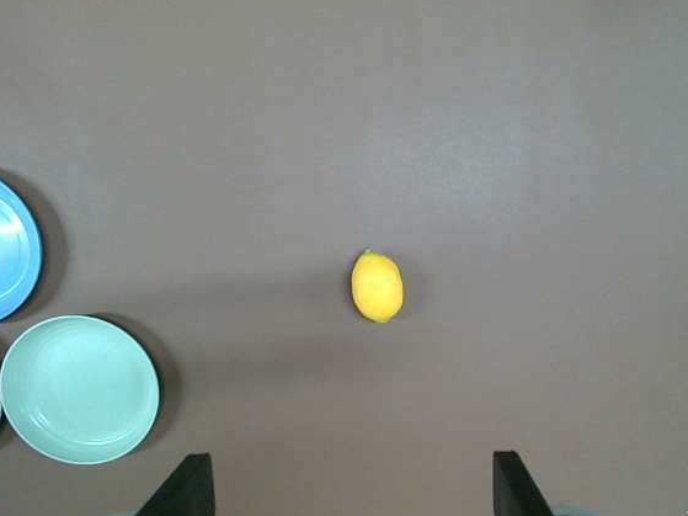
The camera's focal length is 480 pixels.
Determine the physical width of the lemon.
A: 9 centimetres
B: 4 centimetres
C: 2 centimetres
D: 6 centimetres
D: 6 centimetres
Confirm or deny: the mint-green plate at (78, 381) is wider than 30 centimetres.
A: Yes
B: No
B: No
The lemon at (378, 292) is how far from the mint-green plate at (78, 381)?
A: 27 centimetres
B: 41 centimetres
B: 41 centimetres
